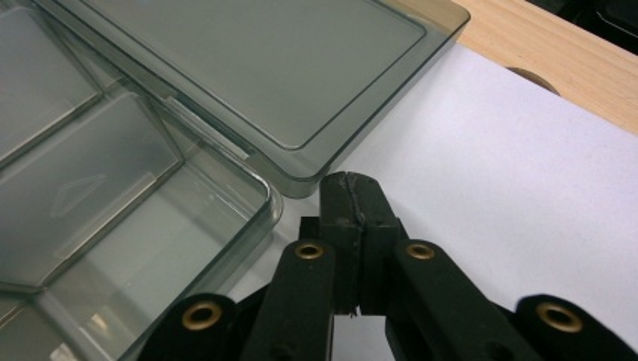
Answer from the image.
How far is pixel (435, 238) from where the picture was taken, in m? 0.121 m.
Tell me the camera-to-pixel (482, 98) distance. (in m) 0.150 m.
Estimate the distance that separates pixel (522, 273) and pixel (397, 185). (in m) 0.054 m.
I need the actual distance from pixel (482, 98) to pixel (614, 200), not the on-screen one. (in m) 0.066 m.
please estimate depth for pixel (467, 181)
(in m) 0.132 m.
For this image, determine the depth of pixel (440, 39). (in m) 0.159 m.
